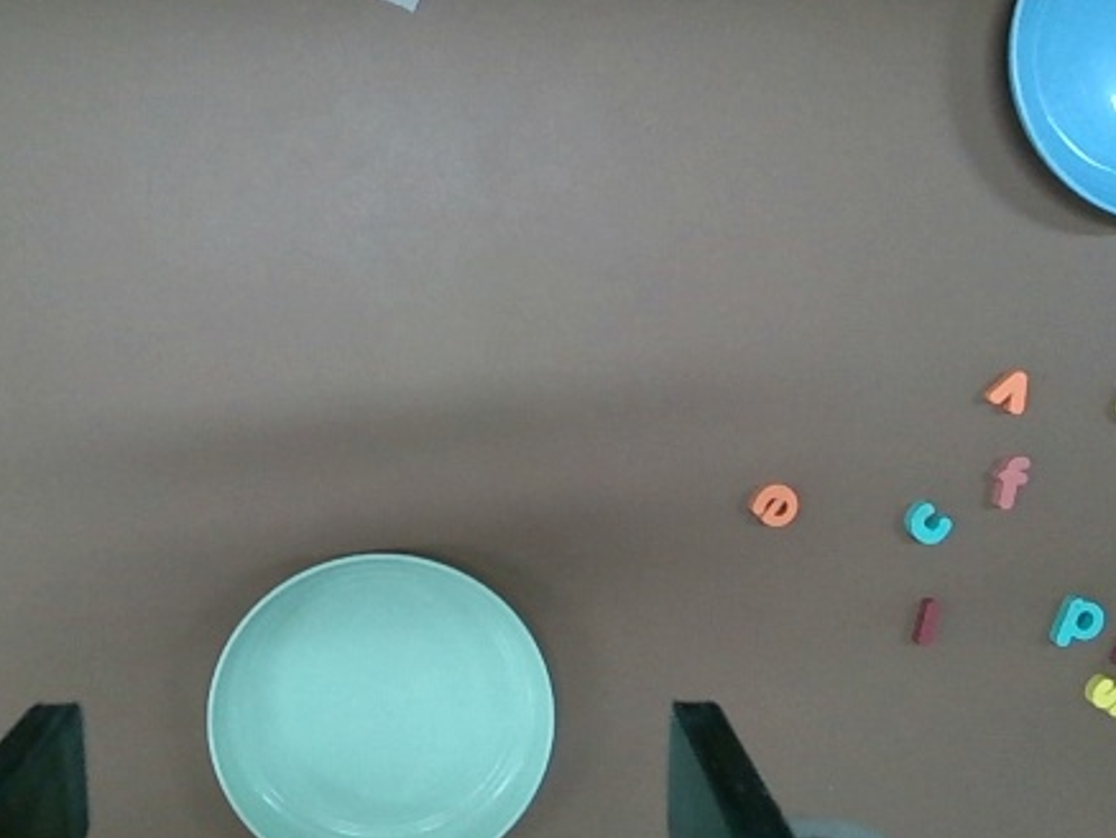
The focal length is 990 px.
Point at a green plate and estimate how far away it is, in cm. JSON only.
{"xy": [379, 703], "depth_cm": 58.1}
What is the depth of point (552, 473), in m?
0.58
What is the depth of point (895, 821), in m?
0.61
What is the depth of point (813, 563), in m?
0.59
